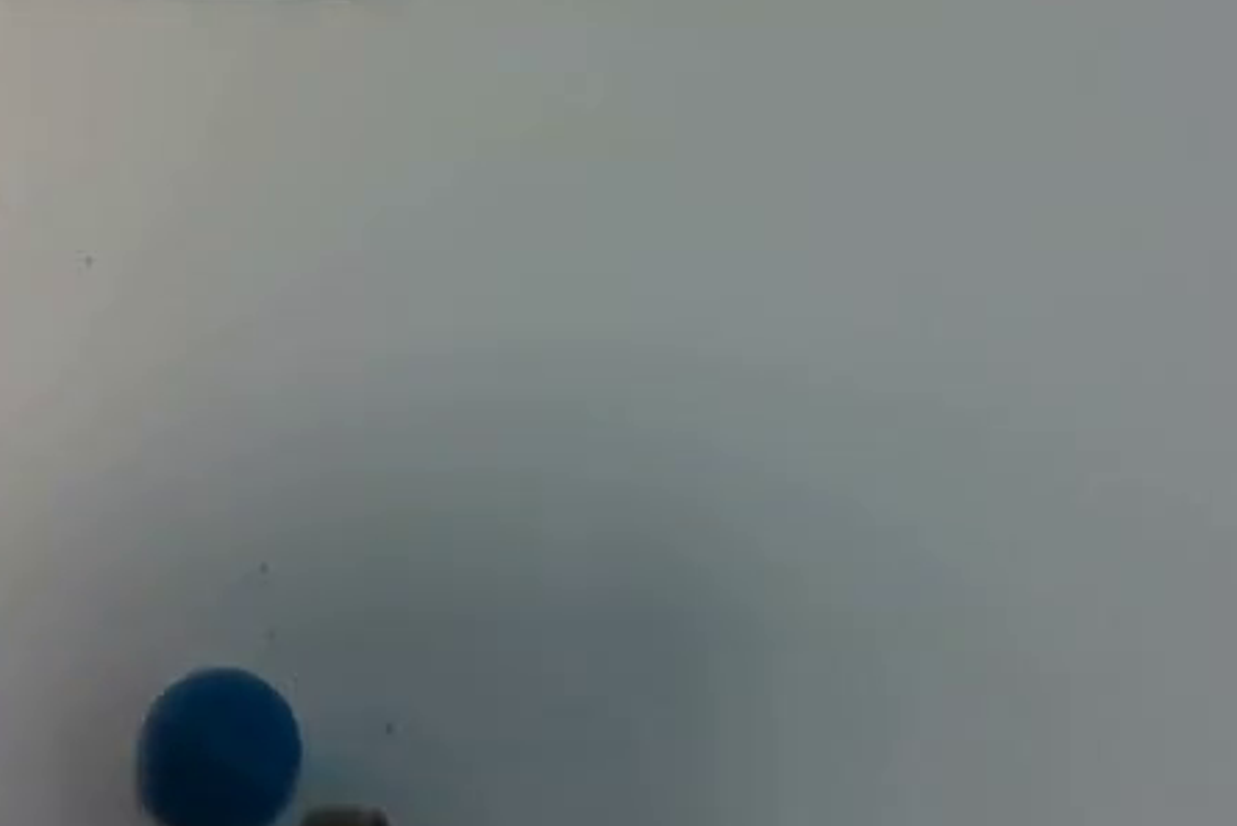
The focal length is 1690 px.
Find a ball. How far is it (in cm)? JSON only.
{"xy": [223, 752], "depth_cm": 42.3}
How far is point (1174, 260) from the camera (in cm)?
54.3
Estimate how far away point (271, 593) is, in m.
0.486
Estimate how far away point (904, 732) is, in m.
0.467
